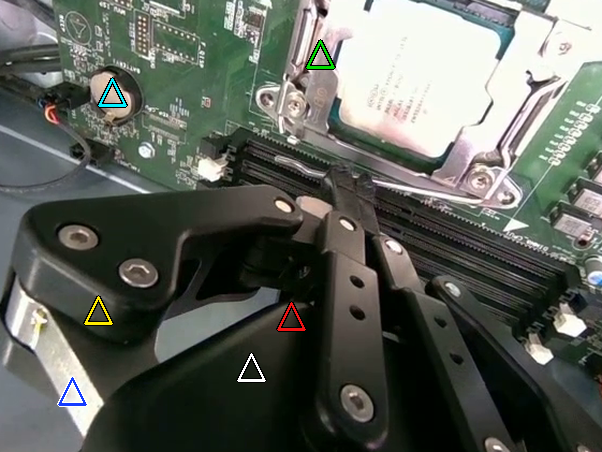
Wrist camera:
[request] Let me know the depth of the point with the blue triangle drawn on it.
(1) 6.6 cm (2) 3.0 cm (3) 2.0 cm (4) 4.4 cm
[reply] 1
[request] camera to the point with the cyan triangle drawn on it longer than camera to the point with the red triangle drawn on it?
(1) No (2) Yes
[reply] 2
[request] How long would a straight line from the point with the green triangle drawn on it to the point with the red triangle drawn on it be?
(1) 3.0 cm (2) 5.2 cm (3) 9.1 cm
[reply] 3
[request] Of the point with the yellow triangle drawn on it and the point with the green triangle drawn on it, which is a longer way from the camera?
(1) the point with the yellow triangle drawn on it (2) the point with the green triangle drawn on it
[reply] 2
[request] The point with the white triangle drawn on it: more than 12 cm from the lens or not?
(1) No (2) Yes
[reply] 1
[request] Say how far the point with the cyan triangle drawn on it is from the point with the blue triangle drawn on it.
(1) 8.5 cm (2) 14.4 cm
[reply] 2
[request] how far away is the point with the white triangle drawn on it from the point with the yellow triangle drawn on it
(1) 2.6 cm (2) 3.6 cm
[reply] 1
